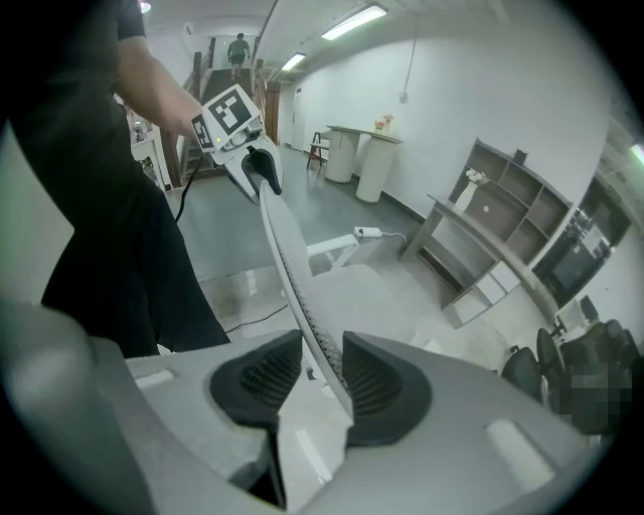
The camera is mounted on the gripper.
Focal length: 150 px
| the spot at pixel (440, 243) z distance from camera | 127 cm |
| foreground pick, the spot at pixel (253, 231) vs the spot at pixel (288, 156) | The spot at pixel (253, 231) |
| sensor-to-spot at pixel (387, 195) distance | 185 cm |
| depth of the spot at pixel (292, 131) | 394 cm |
| depth offset the spot at pixel (447, 253) relative to the spot at pixel (217, 319) | 31 cm |
| 3D dist the spot at pixel (217, 319) to the spot at pixel (253, 231) | 68 cm |
| distance between the spot at pixel (288, 156) and the spot at pixel (447, 253) | 355 cm |
